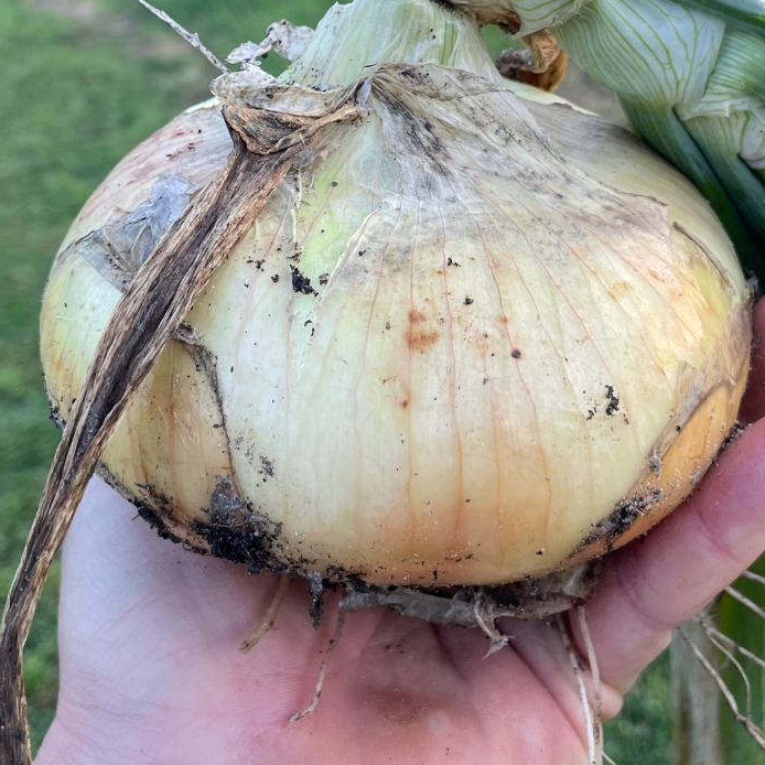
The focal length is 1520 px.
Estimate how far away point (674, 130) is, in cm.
31.3
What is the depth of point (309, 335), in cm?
26.3
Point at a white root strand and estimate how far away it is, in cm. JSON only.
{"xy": [734, 707], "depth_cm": 29.1}
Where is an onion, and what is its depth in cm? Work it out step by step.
Position in the image: (418, 341)
Endpoints: (46, 355), (746, 322)
Size in pixels = √((746 - 46)² + (355 - 322)²) = 701 px
Real size ≈ 12.5 cm
Distance from the camera = focal length · real size / size in pixels = 1520 · 12.5 / 701 = 27.1 cm
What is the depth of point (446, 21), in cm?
30.0
